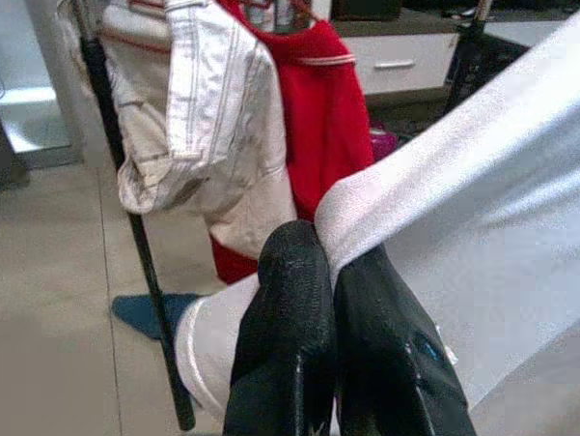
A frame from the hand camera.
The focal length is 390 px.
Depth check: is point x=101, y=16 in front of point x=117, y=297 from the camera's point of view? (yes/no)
yes
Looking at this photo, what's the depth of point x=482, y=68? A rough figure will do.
0.88 m
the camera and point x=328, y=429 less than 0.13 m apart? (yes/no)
yes
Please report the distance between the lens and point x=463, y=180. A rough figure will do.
0.07 m
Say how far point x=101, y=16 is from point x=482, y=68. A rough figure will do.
0.77 m
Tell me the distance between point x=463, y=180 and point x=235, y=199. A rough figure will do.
0.64 m
